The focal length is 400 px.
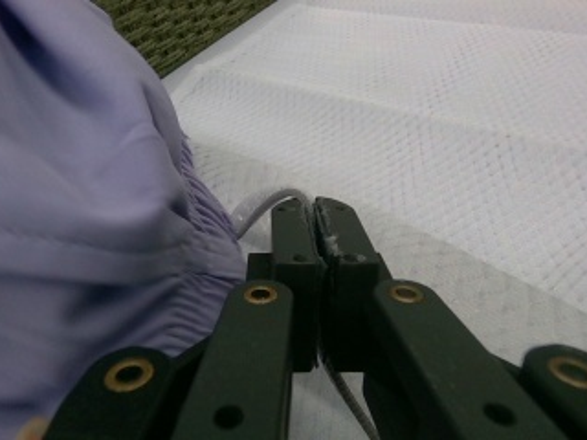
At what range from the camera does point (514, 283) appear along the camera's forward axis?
0.157m

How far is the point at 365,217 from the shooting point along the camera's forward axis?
0.633 feet

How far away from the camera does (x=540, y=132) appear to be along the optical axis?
8.47 inches

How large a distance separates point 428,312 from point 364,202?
0.443ft

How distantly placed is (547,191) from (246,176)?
0.151 metres

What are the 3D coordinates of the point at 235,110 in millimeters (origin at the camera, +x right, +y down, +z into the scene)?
(-40, -76, 277)

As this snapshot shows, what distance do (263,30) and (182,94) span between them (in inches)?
4.53

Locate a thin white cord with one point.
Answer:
[266,206]

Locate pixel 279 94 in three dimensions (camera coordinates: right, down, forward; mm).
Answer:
(-10, -89, 283)

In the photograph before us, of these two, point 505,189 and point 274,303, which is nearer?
point 274,303

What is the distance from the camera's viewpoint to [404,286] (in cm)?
7.5

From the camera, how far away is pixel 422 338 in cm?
6.1

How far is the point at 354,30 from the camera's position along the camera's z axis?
0.338 meters

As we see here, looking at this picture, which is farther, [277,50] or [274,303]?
[277,50]

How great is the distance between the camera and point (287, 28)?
1.185ft

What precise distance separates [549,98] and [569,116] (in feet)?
0.065

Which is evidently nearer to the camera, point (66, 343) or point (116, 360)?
point (116, 360)

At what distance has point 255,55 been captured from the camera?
0.332m
